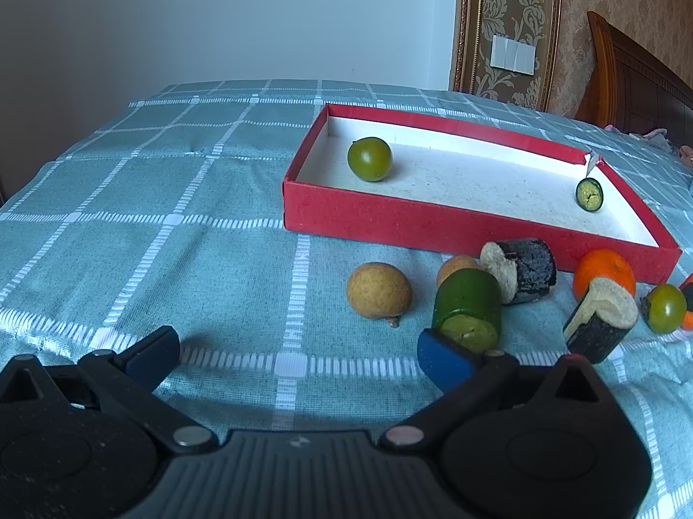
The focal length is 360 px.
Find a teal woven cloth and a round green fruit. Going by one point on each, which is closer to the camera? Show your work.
Teal woven cloth: pixel (154, 224), depth ≈ 23.3 cm
Round green fruit: pixel (370, 159), depth ≈ 26.0 cm
Depths: 23.3 < 26.0
Answer: teal woven cloth
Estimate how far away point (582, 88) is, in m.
0.920
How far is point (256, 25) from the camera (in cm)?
71.6
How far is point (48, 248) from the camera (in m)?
0.209
